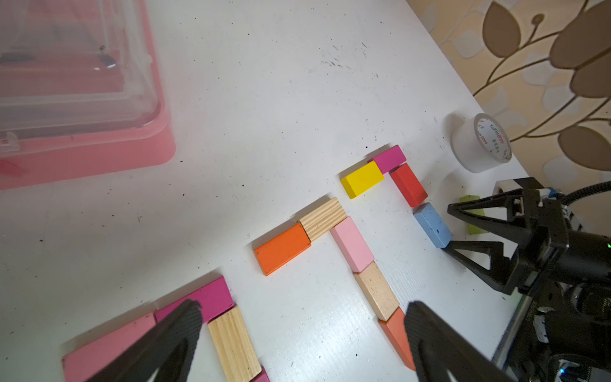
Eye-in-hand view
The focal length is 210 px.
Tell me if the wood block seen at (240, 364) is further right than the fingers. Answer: no
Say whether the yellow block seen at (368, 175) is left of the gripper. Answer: no
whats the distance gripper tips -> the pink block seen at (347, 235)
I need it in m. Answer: approx. 0.178 m
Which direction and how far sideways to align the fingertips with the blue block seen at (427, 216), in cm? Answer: 18.6 cm to the right
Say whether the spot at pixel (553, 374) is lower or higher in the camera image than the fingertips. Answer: lower
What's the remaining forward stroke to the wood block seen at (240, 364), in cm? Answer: approx. 4.3 cm
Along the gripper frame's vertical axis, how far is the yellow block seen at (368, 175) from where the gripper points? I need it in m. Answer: 0.031 m down
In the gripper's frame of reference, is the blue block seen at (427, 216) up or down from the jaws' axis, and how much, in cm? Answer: 9.1 cm down
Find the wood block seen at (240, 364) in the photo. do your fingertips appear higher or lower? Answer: higher
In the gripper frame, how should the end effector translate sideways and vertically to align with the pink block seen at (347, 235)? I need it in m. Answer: 0.053 m to the right, 0.078 m down
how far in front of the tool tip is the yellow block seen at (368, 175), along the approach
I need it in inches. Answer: approx. 8.6 in
